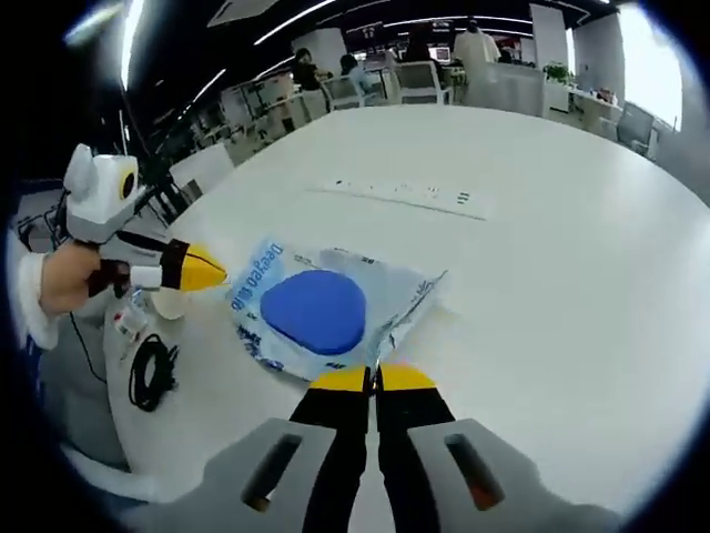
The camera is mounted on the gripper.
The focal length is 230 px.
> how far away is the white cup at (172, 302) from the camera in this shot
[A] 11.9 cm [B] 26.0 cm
B
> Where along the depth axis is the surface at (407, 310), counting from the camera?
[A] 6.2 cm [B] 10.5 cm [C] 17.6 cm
C
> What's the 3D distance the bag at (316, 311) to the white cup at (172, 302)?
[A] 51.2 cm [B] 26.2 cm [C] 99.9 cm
B
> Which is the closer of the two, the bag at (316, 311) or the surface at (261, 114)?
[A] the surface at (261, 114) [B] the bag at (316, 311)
B
